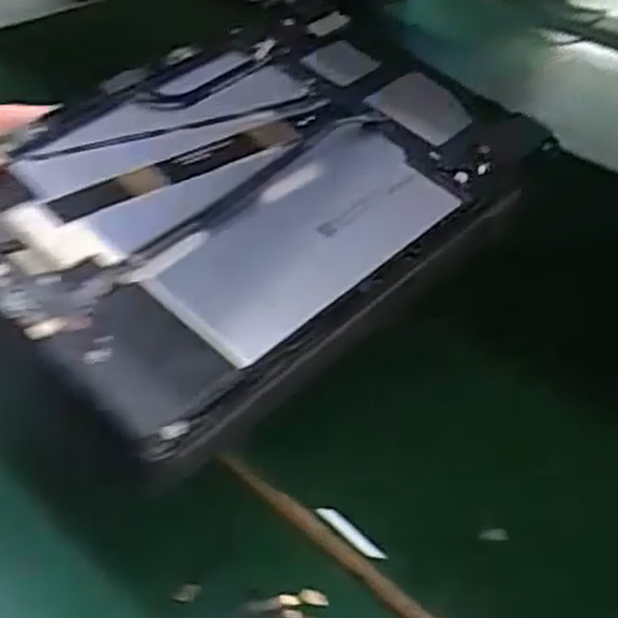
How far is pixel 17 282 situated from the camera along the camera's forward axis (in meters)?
0.26

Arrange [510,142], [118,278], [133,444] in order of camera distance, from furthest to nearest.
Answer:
[510,142] → [118,278] → [133,444]

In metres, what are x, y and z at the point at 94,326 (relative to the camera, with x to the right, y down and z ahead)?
(-0.072, 0.006, 0.261)

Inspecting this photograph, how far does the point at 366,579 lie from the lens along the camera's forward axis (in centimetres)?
33.1

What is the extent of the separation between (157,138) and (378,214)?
0.10 metres

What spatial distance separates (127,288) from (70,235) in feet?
0.11

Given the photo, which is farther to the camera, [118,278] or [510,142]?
[510,142]

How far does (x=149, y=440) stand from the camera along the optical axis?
0.24 meters

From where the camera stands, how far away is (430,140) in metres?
0.36

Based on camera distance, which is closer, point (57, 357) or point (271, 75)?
point (57, 357)

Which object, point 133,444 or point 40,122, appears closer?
point 133,444

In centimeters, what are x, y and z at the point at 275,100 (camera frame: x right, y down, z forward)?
(-1.7, -9.0, 36.1)

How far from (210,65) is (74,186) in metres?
0.10

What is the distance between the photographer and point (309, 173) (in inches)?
13.47

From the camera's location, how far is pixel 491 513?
1.181ft

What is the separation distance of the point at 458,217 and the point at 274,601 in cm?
17.1

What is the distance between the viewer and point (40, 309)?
259mm

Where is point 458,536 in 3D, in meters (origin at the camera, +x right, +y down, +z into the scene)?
(0.061, 0.097, 0.350)

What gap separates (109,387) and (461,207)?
16.4 centimetres

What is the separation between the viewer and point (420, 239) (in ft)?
1.05

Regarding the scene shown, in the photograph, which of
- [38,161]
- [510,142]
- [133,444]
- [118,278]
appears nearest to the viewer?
[133,444]

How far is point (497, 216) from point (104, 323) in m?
0.17

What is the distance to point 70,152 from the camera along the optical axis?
0.32 metres
